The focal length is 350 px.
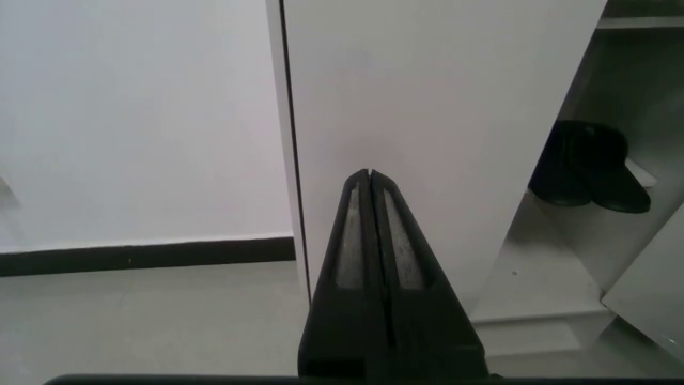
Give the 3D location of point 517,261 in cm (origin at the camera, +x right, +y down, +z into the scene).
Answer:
(34.1, 12.4, 67.2)

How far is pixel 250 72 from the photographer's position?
0.567 m

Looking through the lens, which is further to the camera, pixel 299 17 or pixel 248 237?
pixel 248 237

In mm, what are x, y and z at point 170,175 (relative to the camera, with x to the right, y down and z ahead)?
(-333, -42, 678)

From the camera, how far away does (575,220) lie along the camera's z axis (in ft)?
2.234

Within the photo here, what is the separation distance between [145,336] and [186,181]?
1.080ft

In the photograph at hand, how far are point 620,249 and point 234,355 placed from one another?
0.721 metres

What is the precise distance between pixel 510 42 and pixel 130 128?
0.607 metres

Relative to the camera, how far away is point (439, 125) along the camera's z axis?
0.327 metres

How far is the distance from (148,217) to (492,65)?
2.345 feet

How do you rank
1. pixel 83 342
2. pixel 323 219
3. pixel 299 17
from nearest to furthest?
pixel 299 17, pixel 323 219, pixel 83 342

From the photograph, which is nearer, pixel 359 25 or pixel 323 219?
pixel 359 25

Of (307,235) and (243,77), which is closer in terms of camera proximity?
(307,235)

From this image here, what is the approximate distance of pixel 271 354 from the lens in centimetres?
68.2

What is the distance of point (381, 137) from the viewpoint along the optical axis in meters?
0.326

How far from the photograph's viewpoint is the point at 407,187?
370 millimetres

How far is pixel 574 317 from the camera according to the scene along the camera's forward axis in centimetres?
68.7

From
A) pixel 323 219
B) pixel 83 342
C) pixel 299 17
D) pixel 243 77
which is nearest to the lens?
pixel 299 17

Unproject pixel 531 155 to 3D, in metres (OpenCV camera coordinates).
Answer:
(0.202, -0.044, 0.368)

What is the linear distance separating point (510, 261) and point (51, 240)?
967 millimetres

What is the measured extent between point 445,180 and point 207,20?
0.419 metres

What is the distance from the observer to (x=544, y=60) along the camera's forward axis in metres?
0.300

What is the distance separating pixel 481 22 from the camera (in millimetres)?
272
